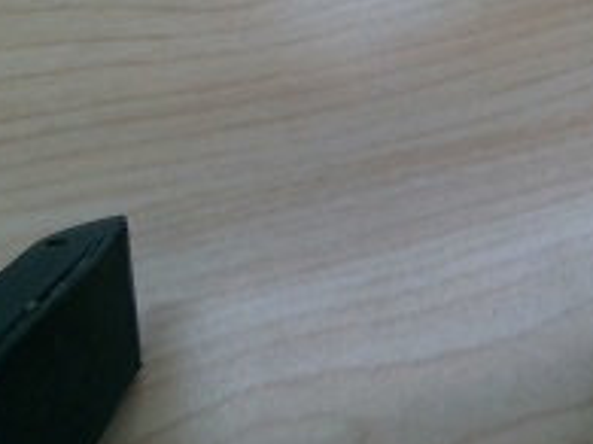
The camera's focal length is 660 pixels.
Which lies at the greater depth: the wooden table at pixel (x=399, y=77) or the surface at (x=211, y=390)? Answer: wooden table at pixel (x=399, y=77)
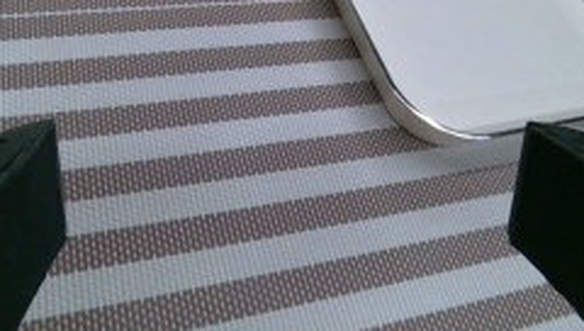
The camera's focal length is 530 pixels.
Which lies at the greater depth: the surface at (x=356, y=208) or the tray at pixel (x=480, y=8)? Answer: tray at pixel (x=480, y=8)
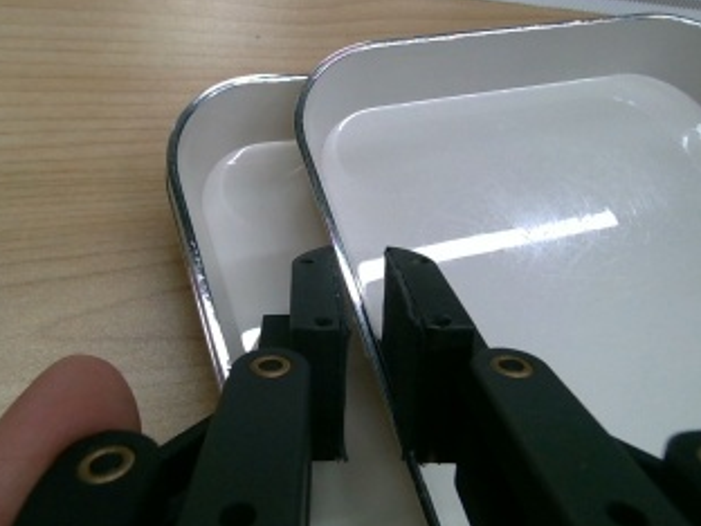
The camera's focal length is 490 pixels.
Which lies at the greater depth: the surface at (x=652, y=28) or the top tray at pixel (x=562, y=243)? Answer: surface at (x=652, y=28)
